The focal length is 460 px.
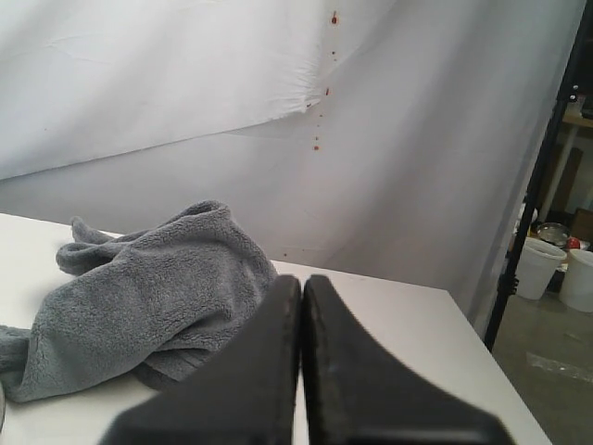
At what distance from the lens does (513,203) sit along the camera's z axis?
3.353 feet

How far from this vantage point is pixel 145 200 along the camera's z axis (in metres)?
0.976

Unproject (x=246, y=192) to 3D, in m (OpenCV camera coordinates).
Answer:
(-0.105, -0.026, 0.985)

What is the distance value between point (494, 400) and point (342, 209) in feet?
1.825

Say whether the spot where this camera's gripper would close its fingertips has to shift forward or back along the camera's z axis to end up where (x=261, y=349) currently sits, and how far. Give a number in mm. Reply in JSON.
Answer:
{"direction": "back", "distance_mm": 42}

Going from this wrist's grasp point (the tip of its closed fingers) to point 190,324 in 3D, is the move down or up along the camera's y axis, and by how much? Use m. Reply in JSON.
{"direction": "down", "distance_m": 0.075}

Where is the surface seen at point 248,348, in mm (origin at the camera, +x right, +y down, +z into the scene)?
(-8, 25, 79)

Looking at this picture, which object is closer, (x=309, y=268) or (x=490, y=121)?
(x=309, y=268)

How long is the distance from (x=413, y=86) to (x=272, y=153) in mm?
323

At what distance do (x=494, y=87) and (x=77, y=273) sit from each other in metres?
0.853

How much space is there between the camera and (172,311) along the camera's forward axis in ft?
1.362

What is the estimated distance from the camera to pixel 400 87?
94.8cm

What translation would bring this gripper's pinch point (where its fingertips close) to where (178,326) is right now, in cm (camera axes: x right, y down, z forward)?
(-10.6, 7.6, 29.0)

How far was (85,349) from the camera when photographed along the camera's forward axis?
0.374 metres

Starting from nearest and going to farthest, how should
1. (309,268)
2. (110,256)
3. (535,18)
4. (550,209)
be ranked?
(110,256), (309,268), (535,18), (550,209)

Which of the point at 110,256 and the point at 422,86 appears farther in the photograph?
the point at 422,86

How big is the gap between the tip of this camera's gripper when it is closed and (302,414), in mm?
341

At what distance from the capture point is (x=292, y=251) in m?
1.017

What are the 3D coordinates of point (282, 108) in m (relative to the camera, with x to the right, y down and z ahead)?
(-0.028, -0.197, 0.946)

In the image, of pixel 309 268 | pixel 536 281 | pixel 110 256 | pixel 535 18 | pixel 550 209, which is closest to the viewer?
pixel 110 256

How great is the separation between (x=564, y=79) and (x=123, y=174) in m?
0.932

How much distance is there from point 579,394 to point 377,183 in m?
1.548

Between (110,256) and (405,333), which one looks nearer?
(110,256)

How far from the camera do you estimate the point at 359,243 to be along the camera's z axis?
1.022 meters

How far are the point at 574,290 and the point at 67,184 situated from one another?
2.805 metres

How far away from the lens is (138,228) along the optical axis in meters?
0.985

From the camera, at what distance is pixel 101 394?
390 millimetres
